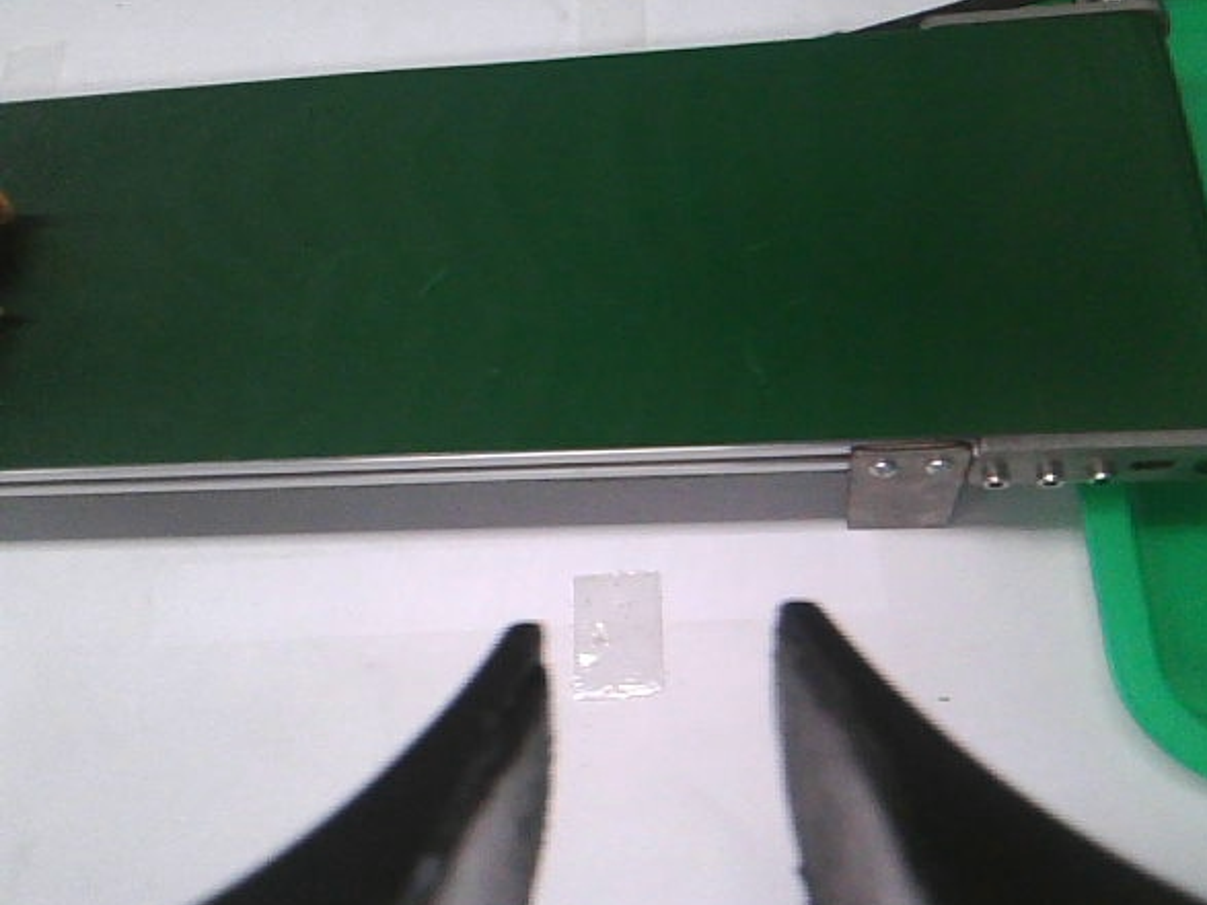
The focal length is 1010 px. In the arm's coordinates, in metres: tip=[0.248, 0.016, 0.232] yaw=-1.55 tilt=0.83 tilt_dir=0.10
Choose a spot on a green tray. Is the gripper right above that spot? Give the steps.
Green tray: at (1203, 570)
Where the gripper would land: (742, 844)
Error right in the picture ≈ 0.154 m
Error up in the picture ≈ 0.078 m
Picture right, in the arm's axes = (cos(yaw), sin(yaw)) = (cos(-1.55), sin(-1.55)) = (0.021, -1.000)
Picture up, in the arm's axes = (-sin(yaw), cos(yaw)) = (1.000, 0.021)
Move = error right · picture right + error up · picture up = 0.154 · (0.021, -1.000) + 0.078 · (1.000, 0.021) = (0.081, -0.152) m
Target = tip + move = (0.248, 0.016) + (0.081, -0.152) = (0.329, -0.136) m
Length of the move = √(0.081² + (-0.152)²) = 0.172 m
Lined up (within 0.02 m)? 0.172 ≥ 0.02, so no
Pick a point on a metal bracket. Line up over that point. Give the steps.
Metal bracket: at (907, 484)
Where the gripper would land: (742, 844)
Error right in the picture ≈ 0.058 m
Error up in the picture ≈ 0.097 m
Picture right, in the arm's axes = (cos(yaw), sin(yaw)) = (cos(-1.55), sin(-1.55)) = (0.021, -1.000)
Picture up, in the arm's axes = (-sin(yaw), cos(yaw)) = (1.000, 0.021)
Move = error right · picture right + error up · picture up = 0.058 · (0.021, -1.000) + 0.097 · (1.000, 0.021) = (0.098, -0.056) m
Target = tip + move = (0.248, 0.016) + (0.098, -0.056) = (0.346, -0.040) m
Length of the move = √(0.098² + (-0.056)²) = 0.113 m
Lined up before the move (within 0.02 m)? 0.113 ≥ 0.02, so no
